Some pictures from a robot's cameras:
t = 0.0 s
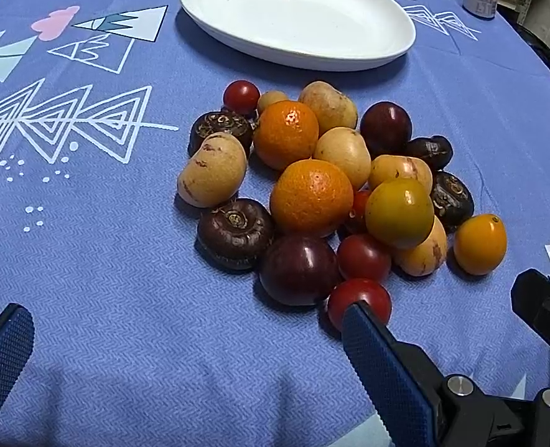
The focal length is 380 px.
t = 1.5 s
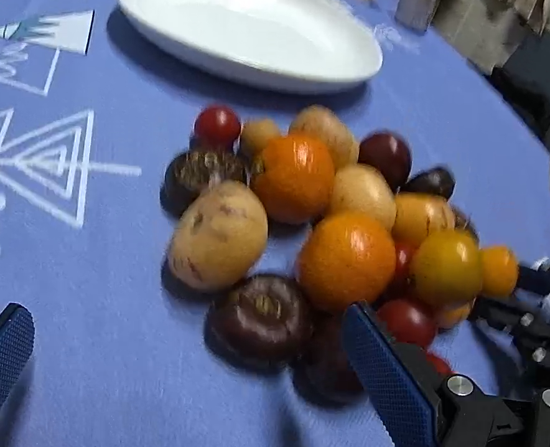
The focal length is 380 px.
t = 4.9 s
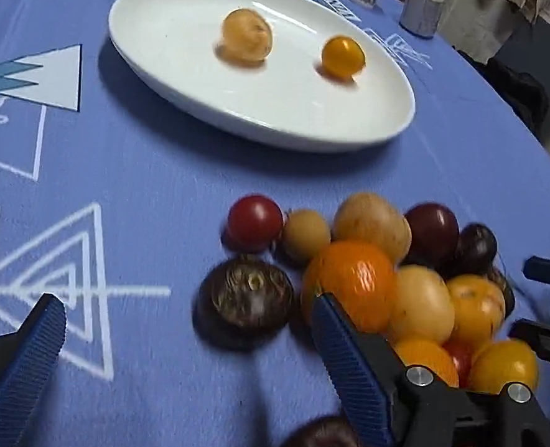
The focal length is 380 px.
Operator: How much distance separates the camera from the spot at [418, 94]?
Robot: 15.6 inches
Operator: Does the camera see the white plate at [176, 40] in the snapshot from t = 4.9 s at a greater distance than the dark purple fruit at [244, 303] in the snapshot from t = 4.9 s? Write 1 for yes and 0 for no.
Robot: 1
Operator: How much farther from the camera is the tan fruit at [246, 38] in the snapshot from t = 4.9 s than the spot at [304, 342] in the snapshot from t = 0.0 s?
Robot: 3.2 inches
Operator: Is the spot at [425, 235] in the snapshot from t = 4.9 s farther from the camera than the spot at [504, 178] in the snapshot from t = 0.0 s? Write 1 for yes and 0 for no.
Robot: 0
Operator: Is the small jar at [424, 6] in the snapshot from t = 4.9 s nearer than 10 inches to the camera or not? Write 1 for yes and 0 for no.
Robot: 0
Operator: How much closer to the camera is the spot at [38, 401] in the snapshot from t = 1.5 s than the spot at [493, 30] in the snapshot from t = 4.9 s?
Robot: 49.7 inches
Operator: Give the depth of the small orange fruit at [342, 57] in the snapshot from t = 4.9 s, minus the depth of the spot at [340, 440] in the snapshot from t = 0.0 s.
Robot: 5.5 inches
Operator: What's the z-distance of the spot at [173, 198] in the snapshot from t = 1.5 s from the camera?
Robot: 7.2 inches
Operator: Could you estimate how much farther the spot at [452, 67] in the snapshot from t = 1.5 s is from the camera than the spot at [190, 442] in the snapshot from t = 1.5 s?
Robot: 15.9 inches
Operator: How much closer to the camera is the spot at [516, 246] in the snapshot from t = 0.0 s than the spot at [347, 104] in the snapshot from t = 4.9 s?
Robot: 2.0 inches
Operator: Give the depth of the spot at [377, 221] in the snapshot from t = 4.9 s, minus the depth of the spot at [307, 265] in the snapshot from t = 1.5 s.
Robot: 1.0 inches
